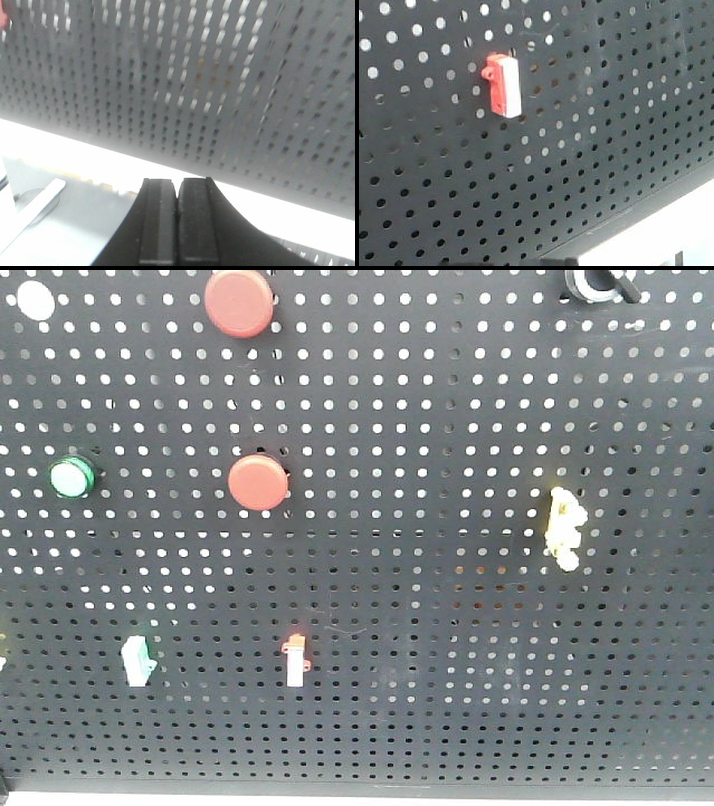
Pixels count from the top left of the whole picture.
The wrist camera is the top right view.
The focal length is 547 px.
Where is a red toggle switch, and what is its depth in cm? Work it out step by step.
Position in the image: (504, 83)
Edges: (498, 53), (503, 117)
Span in the image = sqrt((503 - 498)**2 + (117 - 53)**2) = 64 px
Real span ~ 4.0 cm
Distance = focal length * real span / span in the image = 547 * 4.0 / 64 = 34.2 cm
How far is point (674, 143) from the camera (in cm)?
49.3
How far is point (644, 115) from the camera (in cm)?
45.7
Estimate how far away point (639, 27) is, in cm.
41.9
